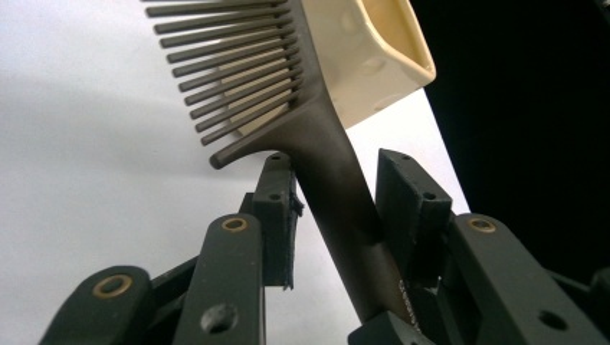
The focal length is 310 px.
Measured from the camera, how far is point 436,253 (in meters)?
0.084

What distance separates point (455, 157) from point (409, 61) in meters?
1.131

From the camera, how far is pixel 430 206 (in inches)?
3.11

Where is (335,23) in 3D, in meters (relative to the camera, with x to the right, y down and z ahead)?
(0.014, -0.066, 0.138)

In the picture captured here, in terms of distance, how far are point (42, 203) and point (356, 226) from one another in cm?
12.2

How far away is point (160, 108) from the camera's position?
6.85 inches

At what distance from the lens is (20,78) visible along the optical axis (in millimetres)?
132

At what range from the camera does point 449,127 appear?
1.180 metres

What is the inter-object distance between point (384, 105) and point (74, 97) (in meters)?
0.165

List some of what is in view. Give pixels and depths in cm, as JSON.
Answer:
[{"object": "comb", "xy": [317, 135], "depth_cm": 9.5}]

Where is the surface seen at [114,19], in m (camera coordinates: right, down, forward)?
(-0.106, -0.086, 0.173)

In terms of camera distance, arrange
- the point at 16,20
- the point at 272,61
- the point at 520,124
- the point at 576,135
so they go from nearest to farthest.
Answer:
the point at 272,61
the point at 16,20
the point at 576,135
the point at 520,124

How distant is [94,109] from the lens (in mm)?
148

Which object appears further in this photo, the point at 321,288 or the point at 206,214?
the point at 321,288

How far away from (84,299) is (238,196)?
13.9 centimetres

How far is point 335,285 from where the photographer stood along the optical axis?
8.77 inches

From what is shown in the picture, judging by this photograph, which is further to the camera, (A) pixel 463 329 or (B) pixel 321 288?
(B) pixel 321 288

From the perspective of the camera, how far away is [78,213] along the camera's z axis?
129mm
